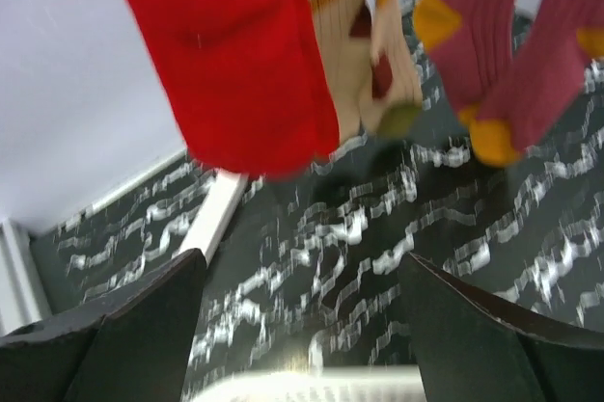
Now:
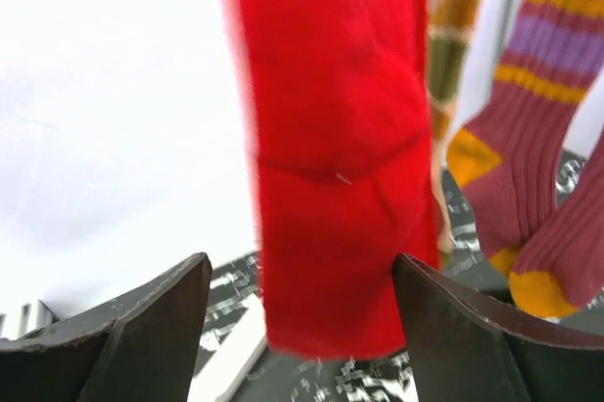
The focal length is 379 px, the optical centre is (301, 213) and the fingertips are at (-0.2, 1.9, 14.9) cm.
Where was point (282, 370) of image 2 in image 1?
[248, 234]
